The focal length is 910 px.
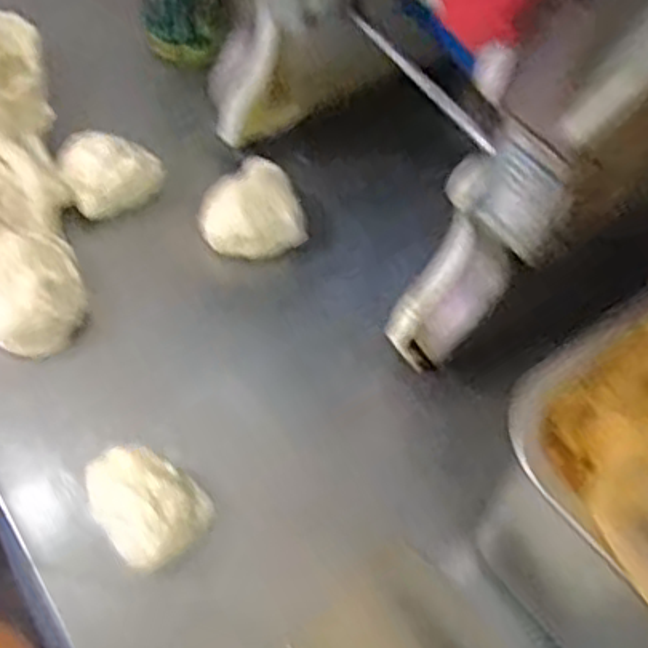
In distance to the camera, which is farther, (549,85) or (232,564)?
(232,564)

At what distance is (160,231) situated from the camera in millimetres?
766

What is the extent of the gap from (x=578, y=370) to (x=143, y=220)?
0.412m

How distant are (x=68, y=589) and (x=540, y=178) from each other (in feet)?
2.116

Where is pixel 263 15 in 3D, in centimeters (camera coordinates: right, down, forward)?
(-4.3, -21.3, 64.2)

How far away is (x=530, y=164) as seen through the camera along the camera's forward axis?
45.0 centimetres

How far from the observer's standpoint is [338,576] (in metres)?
0.850

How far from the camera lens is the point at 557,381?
481 mm

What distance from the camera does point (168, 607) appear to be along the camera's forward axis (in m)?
0.876

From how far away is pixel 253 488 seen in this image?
85.9 cm

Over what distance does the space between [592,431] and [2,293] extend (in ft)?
1.262

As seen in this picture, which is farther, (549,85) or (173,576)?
(173,576)

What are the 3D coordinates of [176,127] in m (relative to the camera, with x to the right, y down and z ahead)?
(-0.132, -0.174, 0.809)

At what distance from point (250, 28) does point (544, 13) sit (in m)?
0.304

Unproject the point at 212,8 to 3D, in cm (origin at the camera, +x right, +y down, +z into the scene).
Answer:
(-9.3, -25.8, 75.7)

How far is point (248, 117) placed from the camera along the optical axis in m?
0.708

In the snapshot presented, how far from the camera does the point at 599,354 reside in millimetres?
493

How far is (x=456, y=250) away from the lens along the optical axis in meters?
0.571

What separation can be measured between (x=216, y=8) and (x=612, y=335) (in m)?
0.441

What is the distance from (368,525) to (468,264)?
1.175ft
